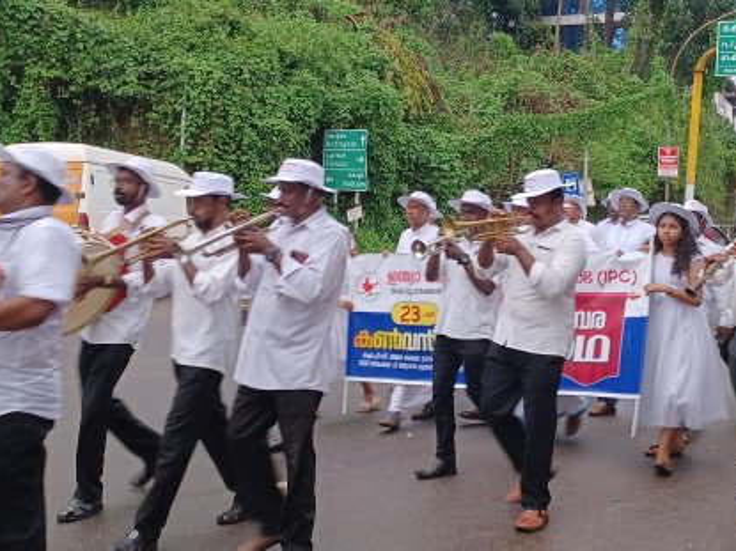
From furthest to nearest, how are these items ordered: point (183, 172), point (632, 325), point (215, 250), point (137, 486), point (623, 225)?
point (183, 172) → point (623, 225) → point (632, 325) → point (137, 486) → point (215, 250)

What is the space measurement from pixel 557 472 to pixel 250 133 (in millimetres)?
16763

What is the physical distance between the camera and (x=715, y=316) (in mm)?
8068

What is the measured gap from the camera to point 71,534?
541cm

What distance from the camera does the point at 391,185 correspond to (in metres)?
26.6

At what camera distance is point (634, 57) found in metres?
43.1

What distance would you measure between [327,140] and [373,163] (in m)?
2.75

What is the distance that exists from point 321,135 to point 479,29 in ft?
56.0

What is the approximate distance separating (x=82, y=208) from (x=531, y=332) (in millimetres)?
12506

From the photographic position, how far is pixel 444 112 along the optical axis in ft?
101

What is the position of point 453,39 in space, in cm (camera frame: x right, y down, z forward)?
(297, -821, 3914)

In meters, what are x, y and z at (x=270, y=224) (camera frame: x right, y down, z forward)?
(-0.44, -0.23, 5.13)

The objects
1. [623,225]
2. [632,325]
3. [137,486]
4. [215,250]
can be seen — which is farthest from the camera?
[623,225]

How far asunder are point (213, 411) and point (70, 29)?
18195 mm

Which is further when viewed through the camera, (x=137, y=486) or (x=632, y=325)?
(x=632, y=325)

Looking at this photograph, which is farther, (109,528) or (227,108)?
(227,108)

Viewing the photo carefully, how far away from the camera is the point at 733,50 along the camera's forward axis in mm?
16467

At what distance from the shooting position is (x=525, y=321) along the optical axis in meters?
5.54

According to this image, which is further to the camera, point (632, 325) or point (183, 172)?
point (183, 172)

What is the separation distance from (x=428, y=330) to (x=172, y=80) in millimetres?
15175

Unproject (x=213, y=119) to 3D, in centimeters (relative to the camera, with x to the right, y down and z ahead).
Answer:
(-308, -312, 2265)

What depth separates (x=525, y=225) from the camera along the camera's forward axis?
592 centimetres

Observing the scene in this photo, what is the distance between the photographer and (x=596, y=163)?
33412 mm
